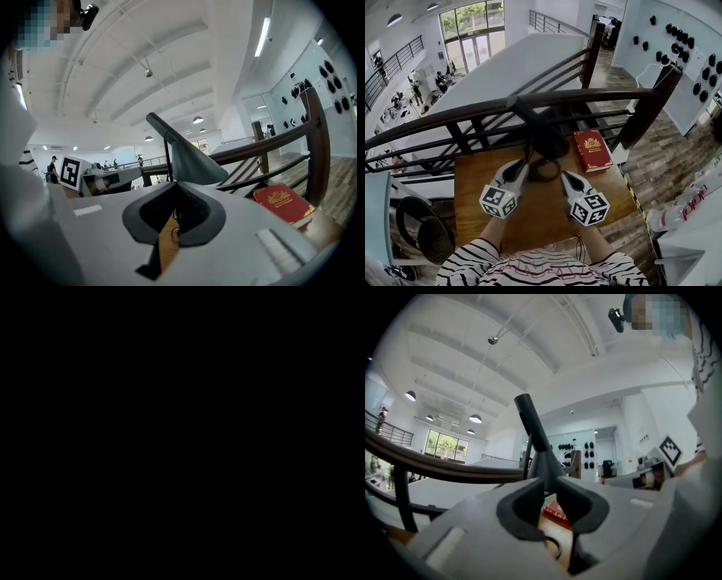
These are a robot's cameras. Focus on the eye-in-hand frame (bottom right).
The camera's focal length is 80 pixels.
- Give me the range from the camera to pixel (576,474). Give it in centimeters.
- ~124.9 centimeters.
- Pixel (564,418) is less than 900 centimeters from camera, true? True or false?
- True.
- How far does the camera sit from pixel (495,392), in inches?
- ~130.1 inches.
